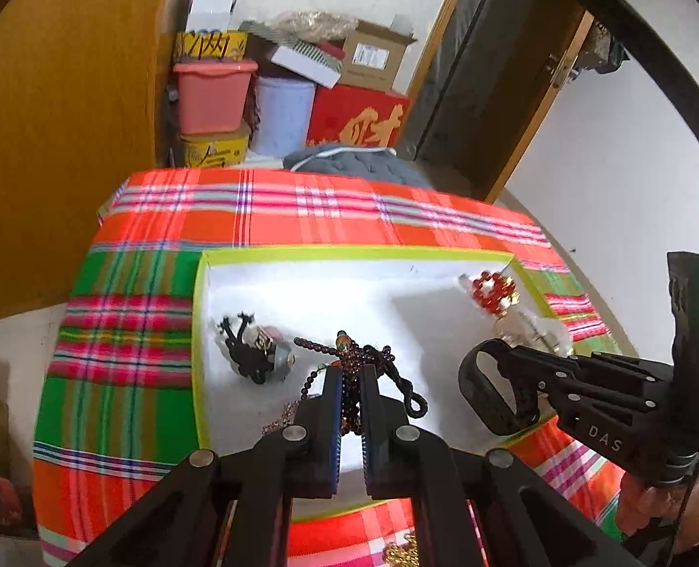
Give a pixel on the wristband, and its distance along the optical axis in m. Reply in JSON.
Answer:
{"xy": [489, 393], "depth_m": 0.154}

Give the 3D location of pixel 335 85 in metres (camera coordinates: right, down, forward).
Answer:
(-0.045, -0.643, 0.828)

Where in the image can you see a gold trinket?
(402, 558)

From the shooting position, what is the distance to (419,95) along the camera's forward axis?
1.43 meters

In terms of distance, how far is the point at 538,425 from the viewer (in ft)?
0.51

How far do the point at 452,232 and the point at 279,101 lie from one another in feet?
2.30

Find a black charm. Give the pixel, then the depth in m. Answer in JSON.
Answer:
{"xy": [254, 352], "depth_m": 0.151}

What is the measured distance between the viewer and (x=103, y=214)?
0.27 meters

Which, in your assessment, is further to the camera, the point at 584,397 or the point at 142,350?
the point at 142,350

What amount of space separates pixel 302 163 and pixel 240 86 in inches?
11.52

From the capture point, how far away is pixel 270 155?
0.87 meters

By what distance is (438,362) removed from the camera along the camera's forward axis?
19.8 centimetres

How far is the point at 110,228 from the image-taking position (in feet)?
0.65

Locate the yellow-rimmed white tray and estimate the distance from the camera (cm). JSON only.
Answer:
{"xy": [346, 252], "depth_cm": 20.7}

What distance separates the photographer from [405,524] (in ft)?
0.40

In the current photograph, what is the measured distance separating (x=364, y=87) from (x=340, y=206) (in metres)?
0.86

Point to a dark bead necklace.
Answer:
(357,356)

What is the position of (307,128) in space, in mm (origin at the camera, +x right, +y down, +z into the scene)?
(-137, -511, 895)

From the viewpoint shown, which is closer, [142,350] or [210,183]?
[142,350]

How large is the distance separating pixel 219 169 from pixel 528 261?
38.0 cm

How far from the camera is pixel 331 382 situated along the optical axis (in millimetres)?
102

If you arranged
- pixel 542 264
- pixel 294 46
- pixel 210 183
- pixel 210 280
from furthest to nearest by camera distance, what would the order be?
pixel 294 46
pixel 542 264
pixel 210 183
pixel 210 280
